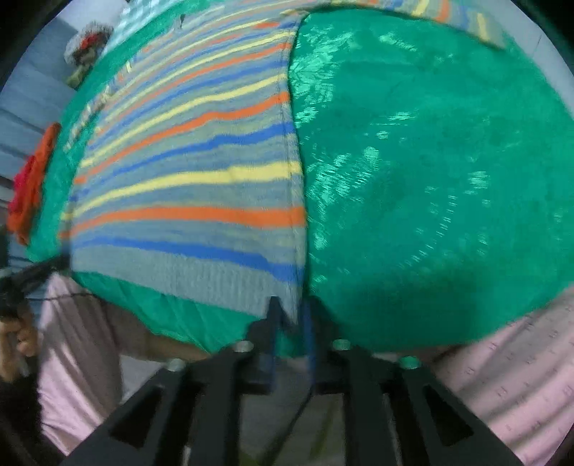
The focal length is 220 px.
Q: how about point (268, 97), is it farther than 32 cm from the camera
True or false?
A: false
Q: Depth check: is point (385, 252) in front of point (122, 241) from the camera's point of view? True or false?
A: true
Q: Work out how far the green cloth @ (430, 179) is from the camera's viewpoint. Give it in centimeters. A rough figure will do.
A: Its depth is about 10 cm.
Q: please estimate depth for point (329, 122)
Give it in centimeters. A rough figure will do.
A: Its depth is about 12 cm.
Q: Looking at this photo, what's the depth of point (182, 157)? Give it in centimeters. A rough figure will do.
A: The camera is 15 cm from point (182, 157).
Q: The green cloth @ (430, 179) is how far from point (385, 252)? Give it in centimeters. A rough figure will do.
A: About 5 cm apart.
